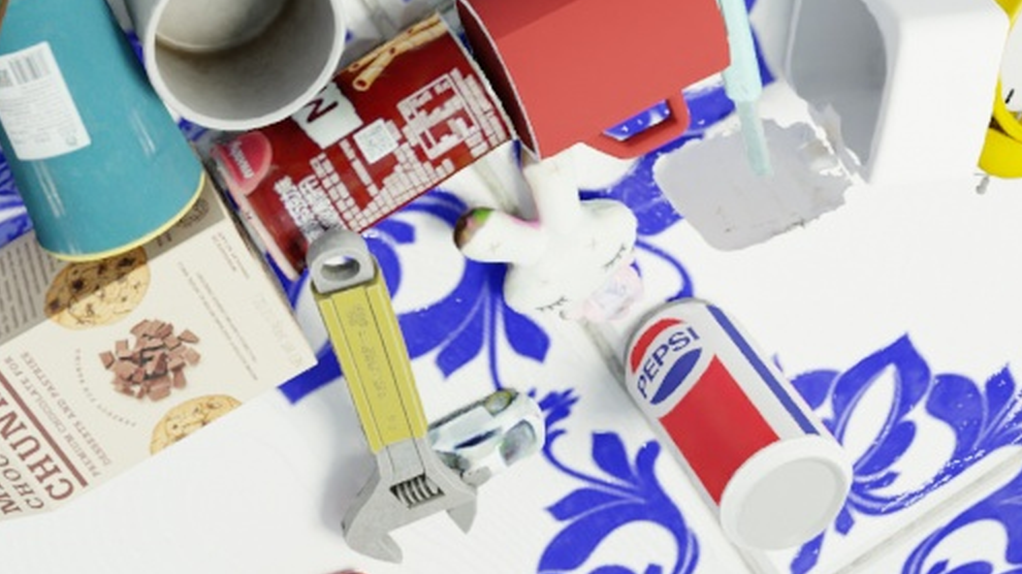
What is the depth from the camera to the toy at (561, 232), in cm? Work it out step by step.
Opposite edges: (520, 171), (640, 290)
Physical size across the view: about 8.3 cm
Apparent size = sqrt((640 - 520)^2 + (290 - 171)^2) = 169 px
Focal length: about 1890 px
Depth = focal length * physical size / apparent size = 1890 * 8.3 / 169 = 92.8 cm
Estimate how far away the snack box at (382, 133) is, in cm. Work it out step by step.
Opposite edges: (240, 220), (481, 71)
Physical size across the view: about 12.7 cm
Apparent size = sqrt((481 - 240)^2 + (220 - 71)^2) = 283 px
Depth = focal length * physical size / apparent size = 1890 * 12.7 / 283 = 84.8 cm
